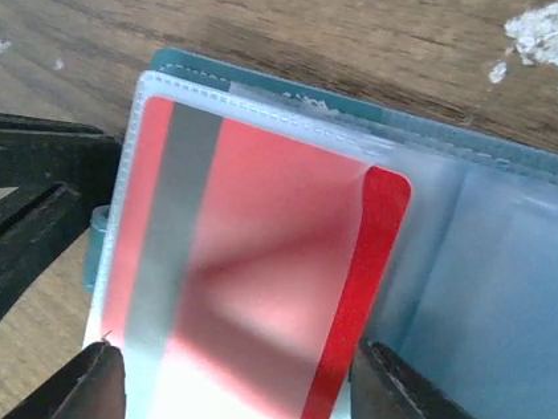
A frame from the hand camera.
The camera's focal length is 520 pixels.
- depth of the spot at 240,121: 0.097 m
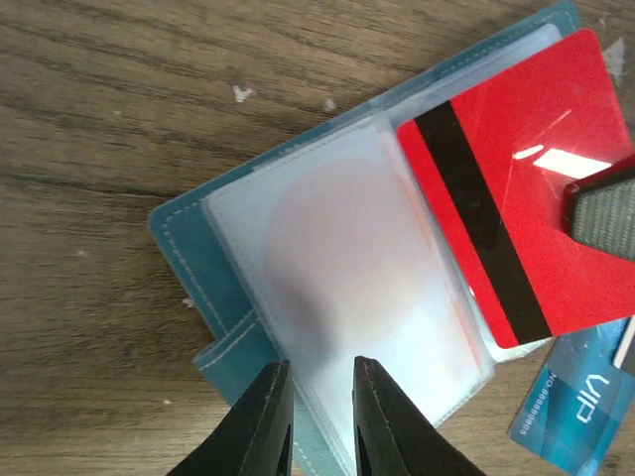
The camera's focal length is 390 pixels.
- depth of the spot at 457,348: 0.126 m
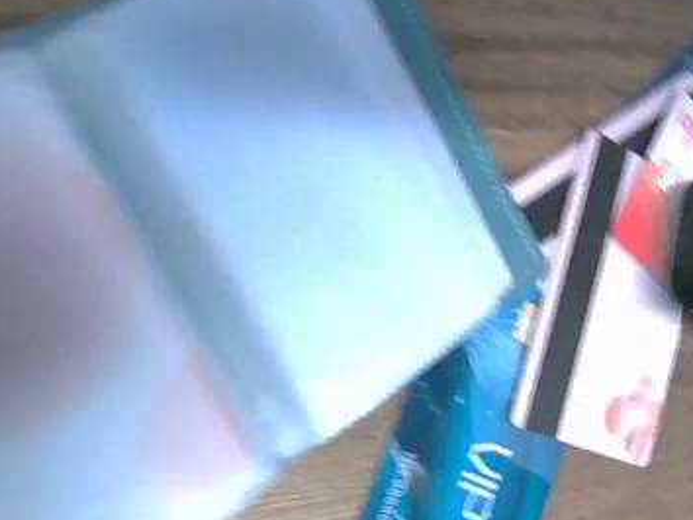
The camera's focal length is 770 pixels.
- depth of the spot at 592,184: 0.215 m
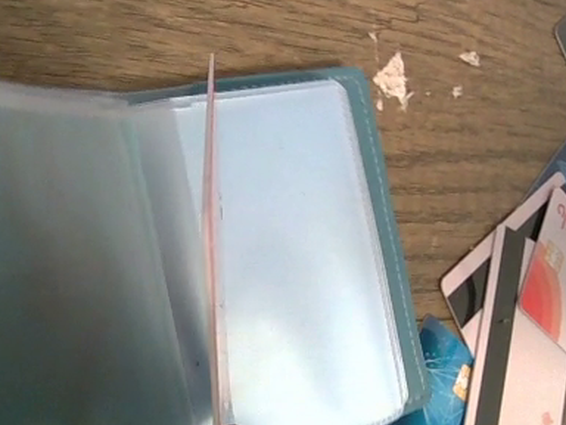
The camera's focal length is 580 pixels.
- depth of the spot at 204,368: 0.124 m
